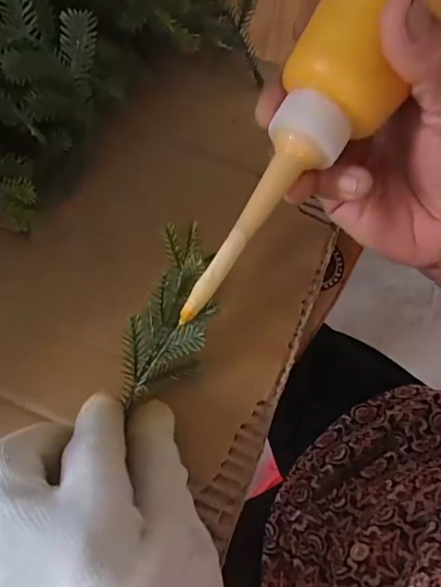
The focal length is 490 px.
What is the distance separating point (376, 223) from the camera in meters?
0.235

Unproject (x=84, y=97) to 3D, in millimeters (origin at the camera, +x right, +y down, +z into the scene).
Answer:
(-67, -96, 237)

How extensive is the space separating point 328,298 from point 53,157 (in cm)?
15.5

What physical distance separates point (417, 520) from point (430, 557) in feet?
0.196

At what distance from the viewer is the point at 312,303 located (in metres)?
0.244

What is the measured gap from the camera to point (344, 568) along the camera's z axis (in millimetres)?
315

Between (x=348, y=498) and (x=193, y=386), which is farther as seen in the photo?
(x=348, y=498)

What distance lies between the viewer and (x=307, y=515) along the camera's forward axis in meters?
0.373

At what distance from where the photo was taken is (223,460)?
207 mm

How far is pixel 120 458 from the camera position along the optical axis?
16.4 centimetres

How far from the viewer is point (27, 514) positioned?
13.8 cm

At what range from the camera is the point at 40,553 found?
0.423 feet

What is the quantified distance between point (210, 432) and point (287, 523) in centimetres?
20.5

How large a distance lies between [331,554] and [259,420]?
204 mm

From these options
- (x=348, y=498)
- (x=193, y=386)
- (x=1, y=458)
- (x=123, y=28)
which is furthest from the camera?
(x=348, y=498)

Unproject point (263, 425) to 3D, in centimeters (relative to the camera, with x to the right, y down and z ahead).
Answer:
(1.9, 5.9, 21.8)

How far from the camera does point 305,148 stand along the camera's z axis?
0.190 metres

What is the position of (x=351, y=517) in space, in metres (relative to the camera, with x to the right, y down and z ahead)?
(0.099, 0.172, 0.374)

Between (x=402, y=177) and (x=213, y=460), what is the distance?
0.150m

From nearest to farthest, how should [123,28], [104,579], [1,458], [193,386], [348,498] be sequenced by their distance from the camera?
[104,579] → [1,458] → [193,386] → [123,28] → [348,498]

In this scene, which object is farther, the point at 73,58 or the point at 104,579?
the point at 73,58

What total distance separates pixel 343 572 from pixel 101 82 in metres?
0.325

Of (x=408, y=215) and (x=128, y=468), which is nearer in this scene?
(x=128, y=468)
